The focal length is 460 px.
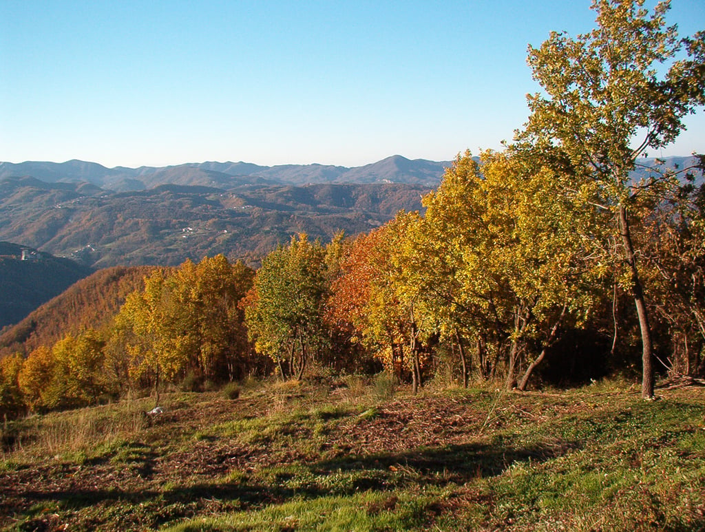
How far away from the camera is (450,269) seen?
1692 cm

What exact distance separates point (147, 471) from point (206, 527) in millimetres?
3889

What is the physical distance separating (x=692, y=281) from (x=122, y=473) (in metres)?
16.9

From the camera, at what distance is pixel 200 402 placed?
19.9m

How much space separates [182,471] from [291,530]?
4.38 metres

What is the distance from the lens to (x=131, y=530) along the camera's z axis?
6.91 meters

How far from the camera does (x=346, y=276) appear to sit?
27.0 metres

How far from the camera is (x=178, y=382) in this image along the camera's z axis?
119 feet

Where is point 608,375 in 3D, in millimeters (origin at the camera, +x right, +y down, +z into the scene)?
(10701, 4580, 19141)

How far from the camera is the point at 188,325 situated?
37.6 metres

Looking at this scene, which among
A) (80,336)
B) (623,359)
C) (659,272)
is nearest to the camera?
(659,272)

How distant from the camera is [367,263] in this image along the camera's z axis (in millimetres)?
22922

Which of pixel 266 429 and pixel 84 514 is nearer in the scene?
pixel 84 514

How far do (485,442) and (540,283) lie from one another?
17.3ft

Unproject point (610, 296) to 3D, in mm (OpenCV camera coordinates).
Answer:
(8415, 989, 14930)

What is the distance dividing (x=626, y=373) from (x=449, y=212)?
9.76 m

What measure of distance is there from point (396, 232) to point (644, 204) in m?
9.73

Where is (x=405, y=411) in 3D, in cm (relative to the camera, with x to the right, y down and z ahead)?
(153, 417, 1312)

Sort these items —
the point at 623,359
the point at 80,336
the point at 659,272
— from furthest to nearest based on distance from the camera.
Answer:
the point at 80,336, the point at 623,359, the point at 659,272

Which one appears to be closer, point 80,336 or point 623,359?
point 623,359

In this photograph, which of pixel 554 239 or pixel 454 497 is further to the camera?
pixel 554 239

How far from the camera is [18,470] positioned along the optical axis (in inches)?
394

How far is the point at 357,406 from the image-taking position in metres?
14.5
